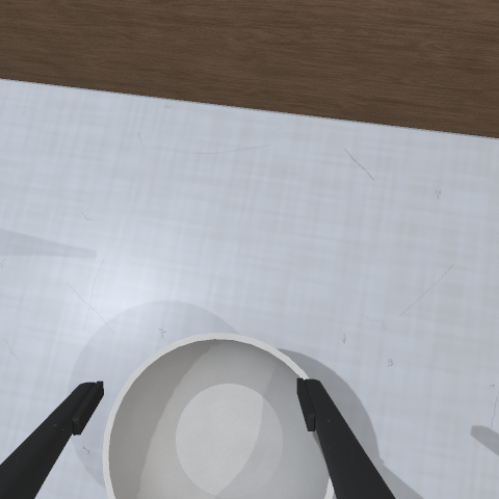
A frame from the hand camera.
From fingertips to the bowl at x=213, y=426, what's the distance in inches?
5.6

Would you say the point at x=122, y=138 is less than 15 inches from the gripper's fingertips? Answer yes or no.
Yes

